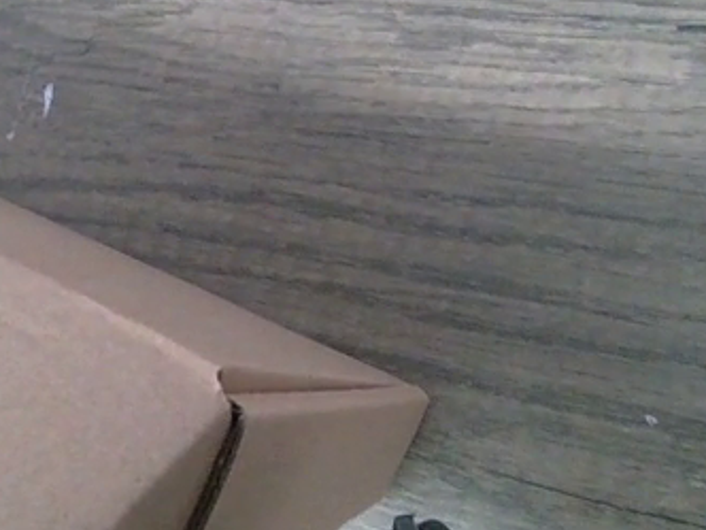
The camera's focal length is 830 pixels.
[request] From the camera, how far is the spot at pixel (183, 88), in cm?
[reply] It's roughly 25.7 cm from the lens.
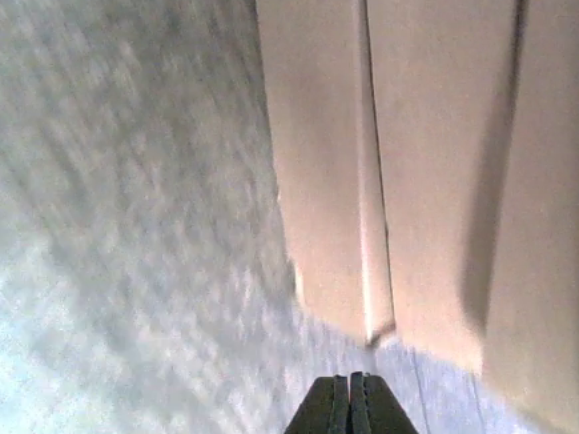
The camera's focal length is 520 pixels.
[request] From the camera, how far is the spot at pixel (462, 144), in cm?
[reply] It's roughly 9.4 cm from the lens.
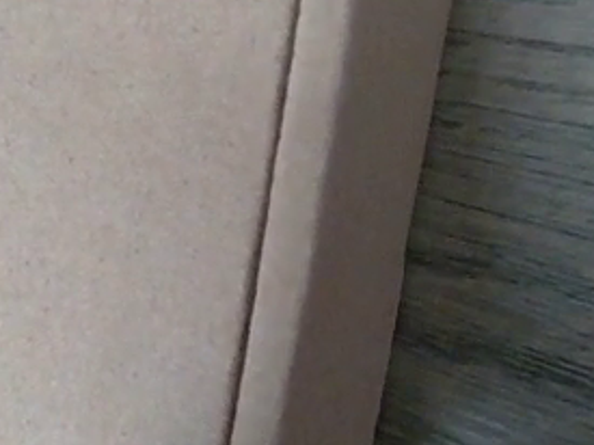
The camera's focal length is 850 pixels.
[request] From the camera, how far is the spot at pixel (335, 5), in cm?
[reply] It's roughly 8.2 cm from the lens.
